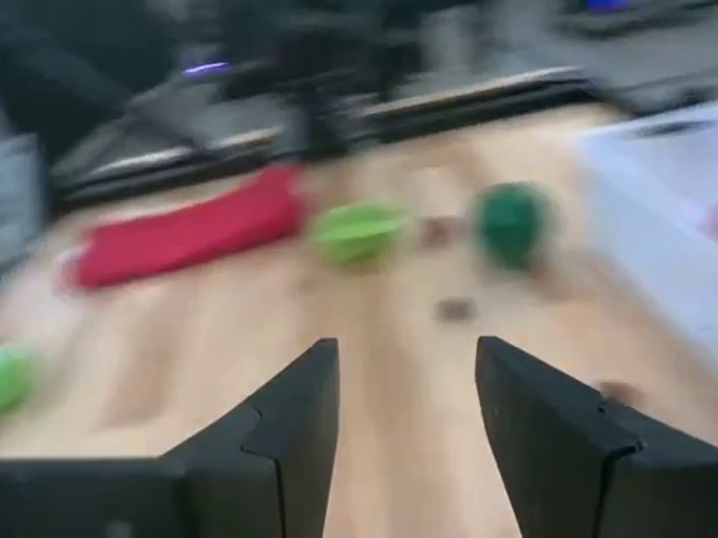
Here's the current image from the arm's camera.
### Give me the direct distance from pixel (361,262) to pixel (36,147). I need it in meters. Leave out the unit.
0.461

### Tell me if pixel (642,381) is farther away than pixel (361,278). (yes/no)
No.

### Need depth of pixel (96,384) from the camera. I need it in meters. Leave out the unit.
0.357

### Guess how far pixel (36,147) is from the lens. I need it in meters. Leave out the unit.
0.602

### Looking at this photo, would you say pixel (361,262) is nearer to the camera than pixel (636,135)? (yes/no)
No.

